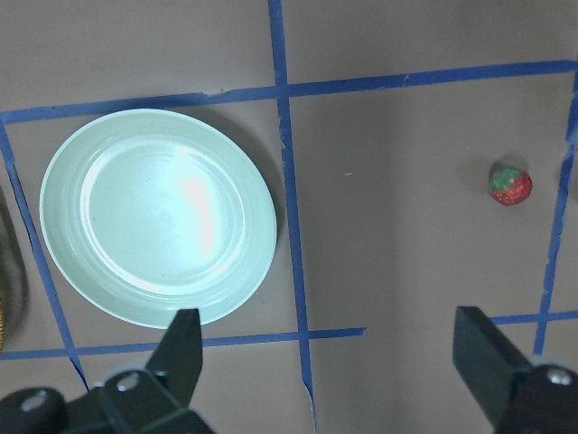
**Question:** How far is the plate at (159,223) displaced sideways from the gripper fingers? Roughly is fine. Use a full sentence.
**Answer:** The side-to-side move that centers the gripper on the plate at (159,223) is 14 cm left.

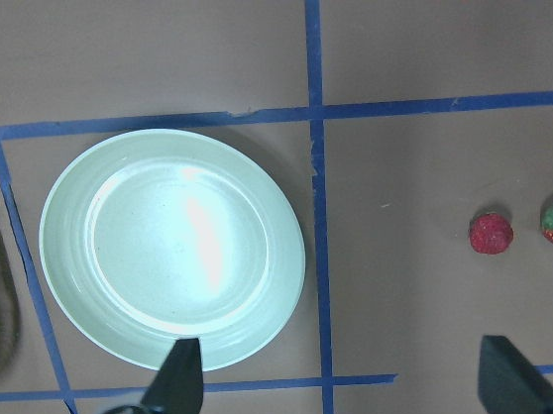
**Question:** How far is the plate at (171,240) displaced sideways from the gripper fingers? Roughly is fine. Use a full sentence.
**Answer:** The side-to-side move that centers the gripper on the plate at (171,240) is 12 cm left.

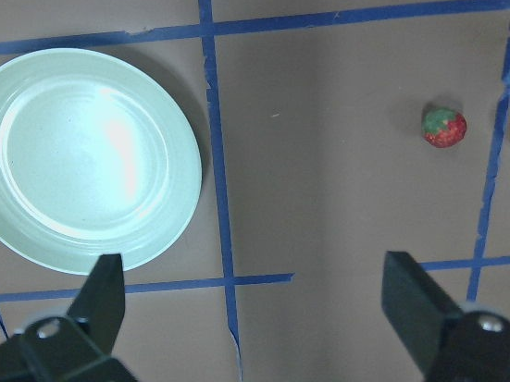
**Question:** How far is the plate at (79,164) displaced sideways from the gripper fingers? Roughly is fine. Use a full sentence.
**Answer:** The side-to-side move that centers the gripper on the plate at (79,164) is 14 cm left.

